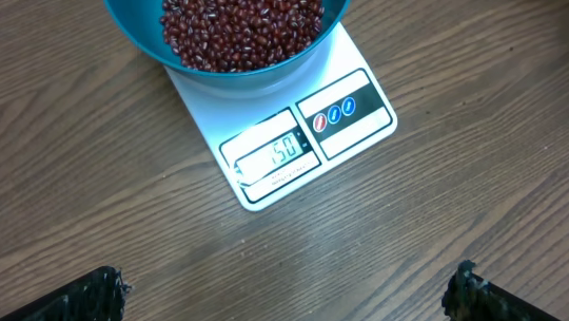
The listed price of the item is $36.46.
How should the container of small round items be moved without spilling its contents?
Keep it level and lift gently.
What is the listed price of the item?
$36.46
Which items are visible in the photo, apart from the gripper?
A digital scale, a blue bowl and dark red beans.
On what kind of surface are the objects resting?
They are resting on a brown surface with a wood-grain pattern.
If I'm looking through this camera, how far away is the point at (7,223) (cm)? No need to be exact. Leave out the unit.
29
In three-dimensional space, how far apart are the point at (78,272) and the flat white rectangular kitchen scale at (357,70) (cm)? No need to be exact. Leave out the unit.
29
So how far away from us is the flat white rectangular kitchen scale at (357,70) in this picture (cm)? No need to be exact. Leave out the unit.
30
the depth at the point at (140,256) (cm)? No need to be exact. Leave out the unit.
29
